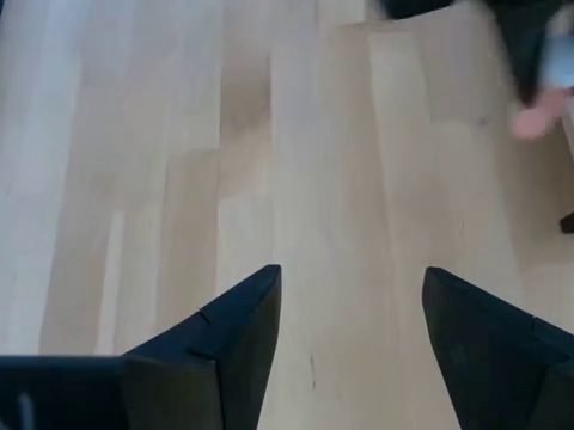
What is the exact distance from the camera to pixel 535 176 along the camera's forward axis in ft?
0.98

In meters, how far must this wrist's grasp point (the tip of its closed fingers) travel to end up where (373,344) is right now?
0.19

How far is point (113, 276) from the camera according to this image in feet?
1.08

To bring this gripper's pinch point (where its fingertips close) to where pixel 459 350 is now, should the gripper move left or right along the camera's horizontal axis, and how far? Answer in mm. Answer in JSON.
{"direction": "right", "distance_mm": 19}

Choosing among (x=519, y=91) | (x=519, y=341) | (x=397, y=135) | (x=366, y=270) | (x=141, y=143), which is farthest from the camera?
(x=141, y=143)

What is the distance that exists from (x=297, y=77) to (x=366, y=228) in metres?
0.16

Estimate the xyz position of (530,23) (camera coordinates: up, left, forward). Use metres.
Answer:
(0.083, -0.105, 0.158)

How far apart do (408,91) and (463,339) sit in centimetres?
30.5

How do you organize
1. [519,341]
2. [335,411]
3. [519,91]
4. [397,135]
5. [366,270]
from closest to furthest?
[519,341], [519,91], [335,411], [366,270], [397,135]

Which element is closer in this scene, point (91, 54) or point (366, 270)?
point (366, 270)

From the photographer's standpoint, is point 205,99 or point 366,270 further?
point 205,99

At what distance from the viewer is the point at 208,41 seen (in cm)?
39.0

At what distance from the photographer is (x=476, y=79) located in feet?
1.10

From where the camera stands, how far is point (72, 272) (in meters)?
0.33

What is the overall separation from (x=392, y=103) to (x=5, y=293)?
36.6 cm

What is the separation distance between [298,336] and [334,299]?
3.9cm

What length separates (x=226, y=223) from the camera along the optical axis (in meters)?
0.33

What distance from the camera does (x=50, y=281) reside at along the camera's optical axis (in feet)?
1.10

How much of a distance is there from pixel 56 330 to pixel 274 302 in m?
0.30

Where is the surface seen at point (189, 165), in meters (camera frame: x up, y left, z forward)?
(0.044, 0.085, 0.350)

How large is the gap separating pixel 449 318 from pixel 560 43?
0.17 meters

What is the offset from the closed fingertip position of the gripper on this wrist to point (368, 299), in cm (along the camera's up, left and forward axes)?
(-4.4, -4.4, 18.3)

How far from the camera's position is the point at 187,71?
383 millimetres

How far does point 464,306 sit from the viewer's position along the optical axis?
0.256 feet

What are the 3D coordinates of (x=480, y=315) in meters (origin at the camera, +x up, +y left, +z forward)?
(-0.020, -0.038, 0.073)

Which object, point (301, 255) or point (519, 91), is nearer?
point (519, 91)

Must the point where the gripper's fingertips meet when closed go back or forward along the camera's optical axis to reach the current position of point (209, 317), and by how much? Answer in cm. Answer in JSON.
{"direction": "back", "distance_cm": 3.4}
